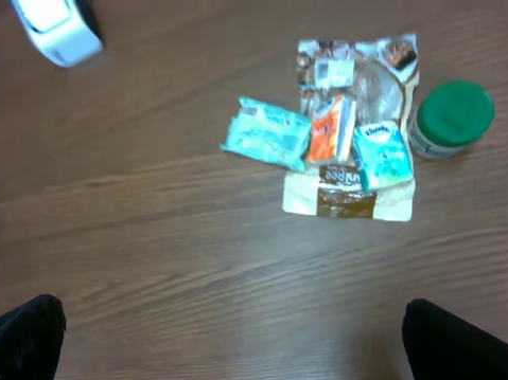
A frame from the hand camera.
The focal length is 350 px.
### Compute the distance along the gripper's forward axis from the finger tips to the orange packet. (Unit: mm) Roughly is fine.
Roughly 313mm.

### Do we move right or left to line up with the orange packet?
Right.

